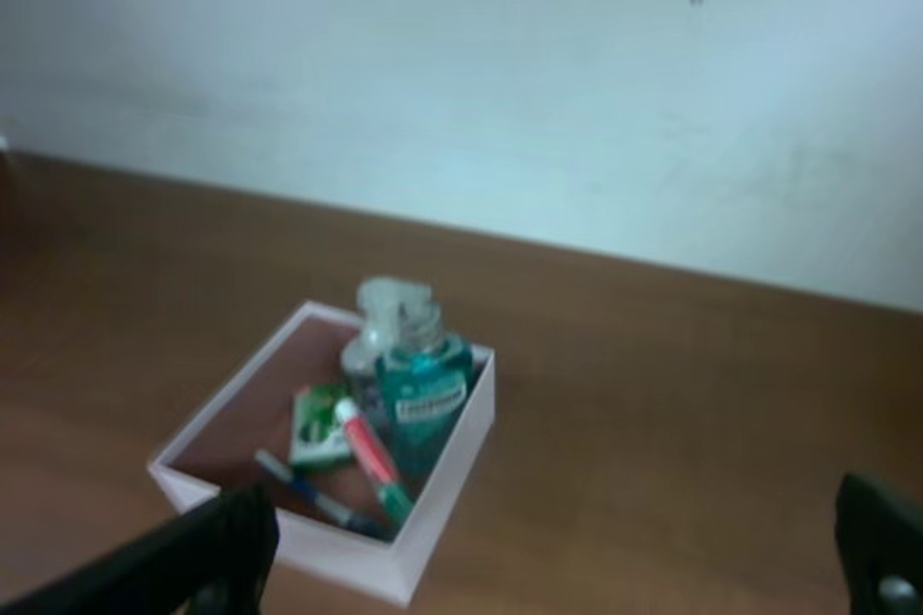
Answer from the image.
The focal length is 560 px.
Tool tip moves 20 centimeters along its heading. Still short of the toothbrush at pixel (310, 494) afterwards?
Yes.
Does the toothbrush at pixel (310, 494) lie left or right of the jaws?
For the toothbrush at pixel (310, 494), it's left.
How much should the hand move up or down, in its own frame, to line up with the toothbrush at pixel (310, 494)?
Go 27.0 centimeters down.
